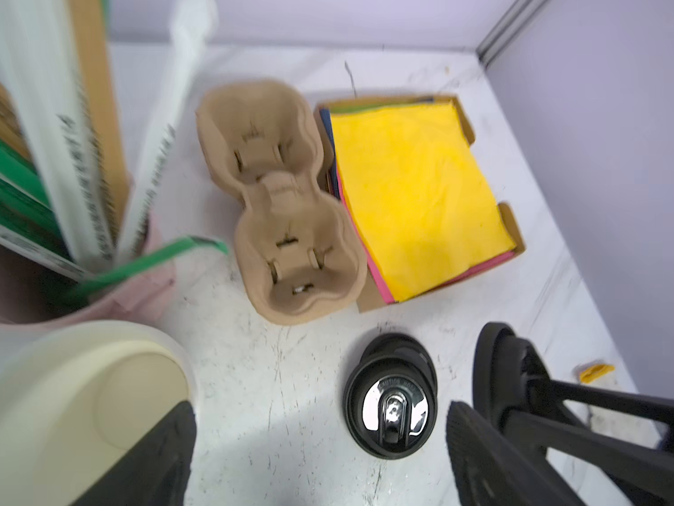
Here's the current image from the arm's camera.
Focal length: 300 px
By my estimate, the spot at x=340, y=71 is 41.4 cm from the camera.
Of the two, the spot at x=566, y=354 and the spot at x=163, y=336, the farther is the spot at x=566, y=354.
From the viewpoint of this photo, the spot at x=140, y=195 is 15.8 cm away.
Between the spot at x=663, y=34 and the spot at x=238, y=326, the object deeper in the scene is the spot at x=663, y=34.
From the lens, the spot at x=644, y=123 is about 42.8 cm away.
Straight-line distance, the spot at x=340, y=71 to the spot at x=140, y=195: 34.6 cm.
